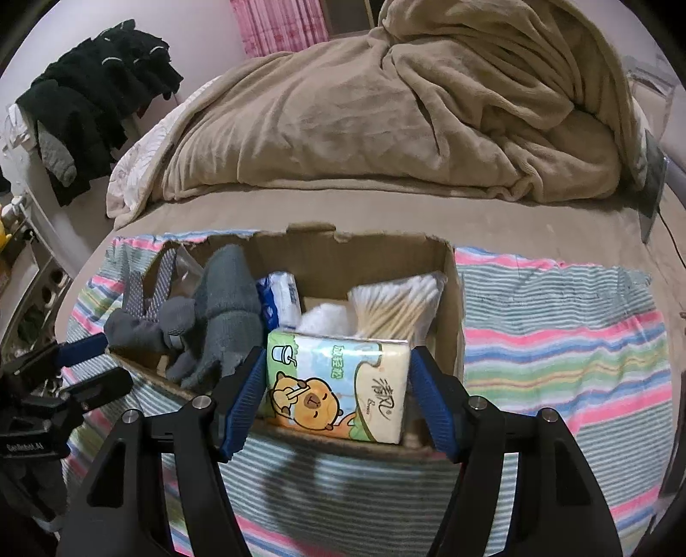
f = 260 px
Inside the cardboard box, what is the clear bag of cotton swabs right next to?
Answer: The bag of cotton swabs is next to a fluffy white item.
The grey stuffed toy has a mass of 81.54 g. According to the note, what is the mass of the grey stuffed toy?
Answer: The grey stuffed toy has a mass of 81.54 g.
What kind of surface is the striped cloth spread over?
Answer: The striped cloth is spread over a bed with a beige cover.
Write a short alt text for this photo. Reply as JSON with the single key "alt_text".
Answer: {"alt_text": "Two black gripper jaws with blue pads hold a cartoon-printed packet over an open box of small items on a bed."}
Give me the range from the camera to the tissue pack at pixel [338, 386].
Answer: It's about 4.0 inches away.
